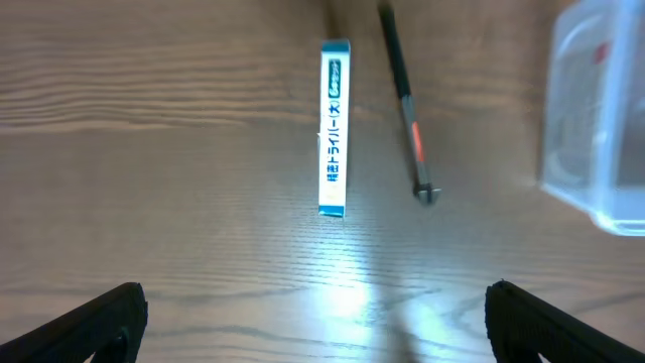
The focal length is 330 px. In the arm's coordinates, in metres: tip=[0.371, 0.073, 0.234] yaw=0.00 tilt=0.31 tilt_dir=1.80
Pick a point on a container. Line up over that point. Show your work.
Container: at (595, 129)
Going straight down, the gripper lands at: (339, 191)
Error right in the image ≈ 0.176 m
Error up in the image ≈ 0.051 m
Image right, in the arm's axes = (cos(yaw), sin(yaw)) = (cos(0.00), sin(0.00)) = (1.000, 0.000)
Image up, in the arm's axes = (-sin(yaw), cos(yaw)) = (0.000, 1.000)
Move = error right * image right + error up * image up = 0.176 * (1.000, 0.000) + 0.051 * (0.000, 1.000) = (0.176, 0.051) m
New position = tip + move = (0.371, 0.073) + (0.176, 0.051) = (0.547, 0.124) m
Length of the move = sqrt(0.176^2 + 0.051^2) = 0.183 m
Lined up already (within 0.02 m)? 0.183 >= 0.02, so no
